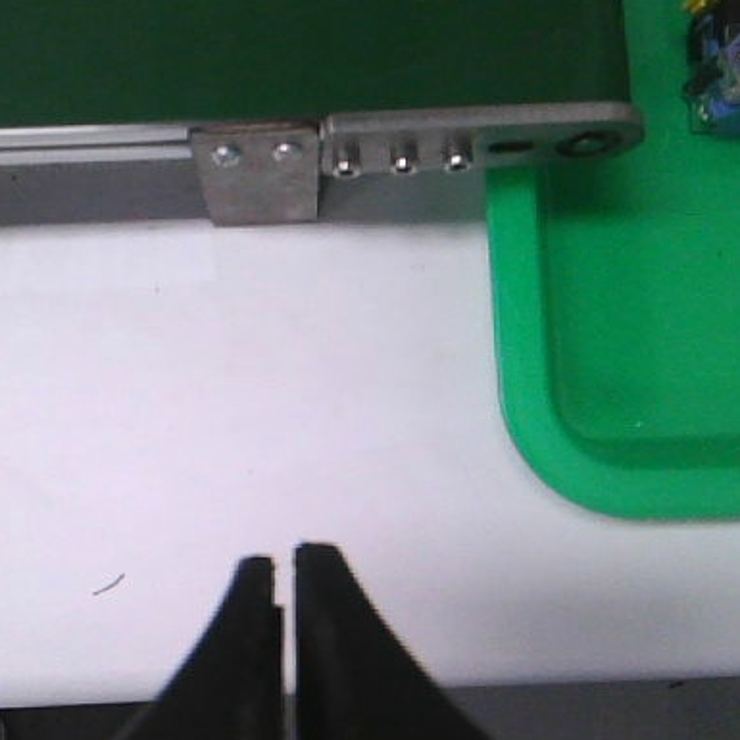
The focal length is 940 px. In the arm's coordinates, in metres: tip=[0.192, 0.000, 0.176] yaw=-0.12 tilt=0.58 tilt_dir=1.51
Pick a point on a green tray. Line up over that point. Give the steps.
Green tray: at (698, 291)
Spot straight below the gripper: (324, 596)
Error right in the image ≈ 0.119 m
Error up in the image ≈ 0.090 m
Image right, in the arm's axes = (cos(yaw), sin(yaw)) = (cos(-0.12), sin(-0.12)) = (0.993, -0.120)
Image up, in the arm's axes = (-sin(yaw), cos(yaw)) = (0.120, 0.993)
Move = error right × image right + error up × image up = 0.119 × (0.993, -0.120) + 0.090 × (0.120, 0.993) = (0.129, 0.075) m
Goal = tip + move = (0.192, 0.000) + (0.129, 0.075) = (0.321, 0.075) m
Length of the move = √(0.129² + 0.075²) = 0.149 m
Lined up before the move (within 0.02 m)? 0.149 ≥ 0.02, so no
